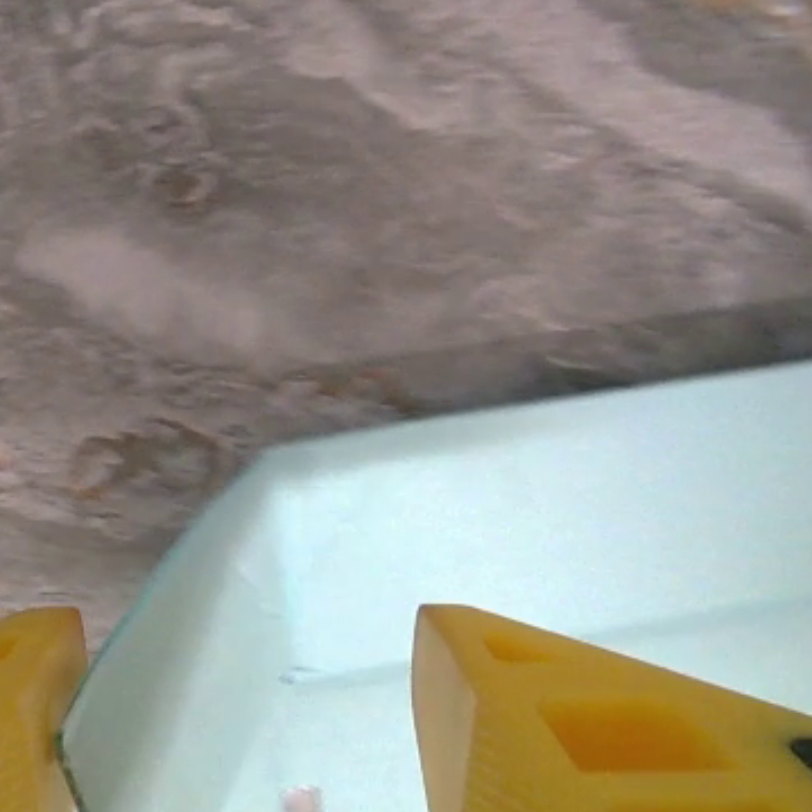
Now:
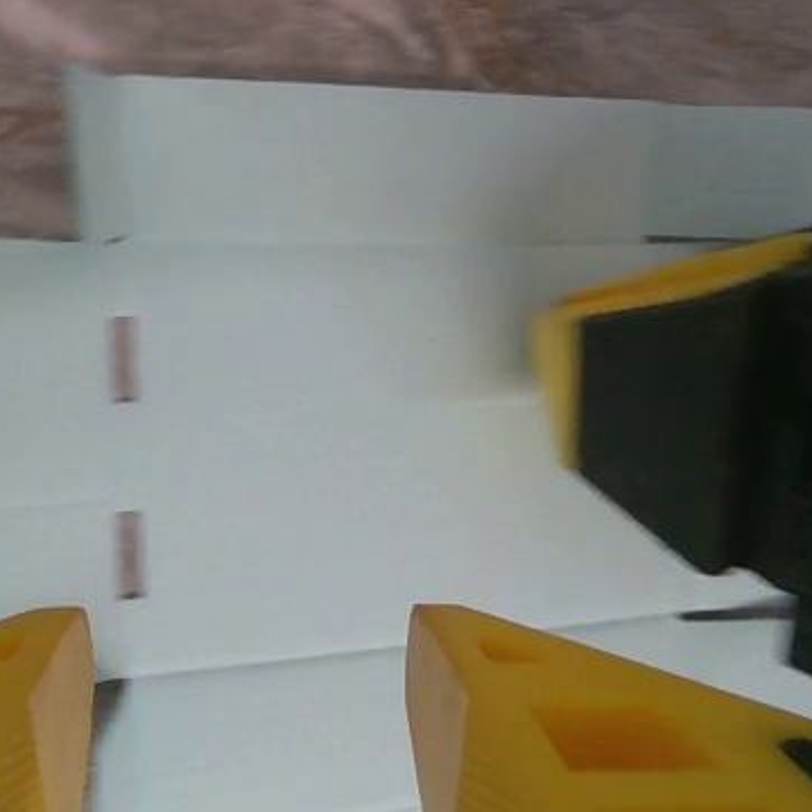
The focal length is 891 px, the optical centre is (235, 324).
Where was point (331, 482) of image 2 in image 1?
out of view
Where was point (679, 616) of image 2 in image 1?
out of view
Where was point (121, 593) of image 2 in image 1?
out of view
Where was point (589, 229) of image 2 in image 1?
out of view
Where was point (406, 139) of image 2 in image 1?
[801, 406]
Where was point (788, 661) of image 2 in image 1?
out of view
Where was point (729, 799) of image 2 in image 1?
on the gripper
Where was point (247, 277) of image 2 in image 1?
hidden
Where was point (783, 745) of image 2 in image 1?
on the gripper
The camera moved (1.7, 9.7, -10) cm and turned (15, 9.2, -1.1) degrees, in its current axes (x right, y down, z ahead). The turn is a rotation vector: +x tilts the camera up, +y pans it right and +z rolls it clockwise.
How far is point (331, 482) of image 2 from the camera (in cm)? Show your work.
Same point in image 1: out of view, so can't triangulate
Estimated depth ≈ 21.9 cm
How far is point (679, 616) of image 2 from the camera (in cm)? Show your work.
Same point in image 1: out of view, so can't triangulate
Estimated depth ≈ 23.8 cm
